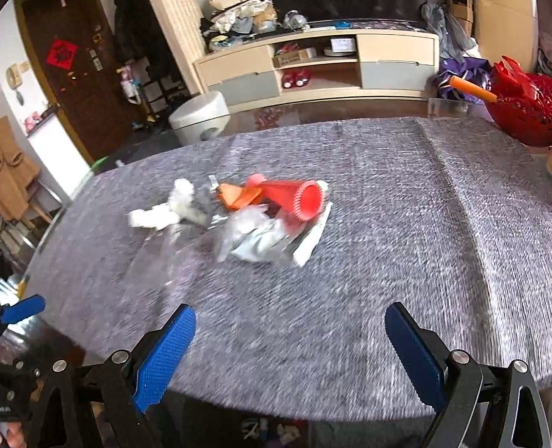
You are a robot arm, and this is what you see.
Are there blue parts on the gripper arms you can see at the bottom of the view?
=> Yes, the black gripper arms have blue parts on them.
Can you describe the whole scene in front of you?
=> I see a table covered with a grey, textured surface, with a small pile of orange, red and white items near its middle. Behind it are a white and grey cabinet with things on top, a rounded white object and a dark brown door. Black gripper arms with blue parts reach in along the bottom of the view.
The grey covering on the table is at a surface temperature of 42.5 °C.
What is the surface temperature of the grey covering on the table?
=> The grey covering on the table is at 42.5 °C.
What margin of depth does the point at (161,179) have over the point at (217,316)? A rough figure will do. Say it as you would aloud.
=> Twenty centimetres
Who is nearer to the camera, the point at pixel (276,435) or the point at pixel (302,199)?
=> The point at pixel (302,199)
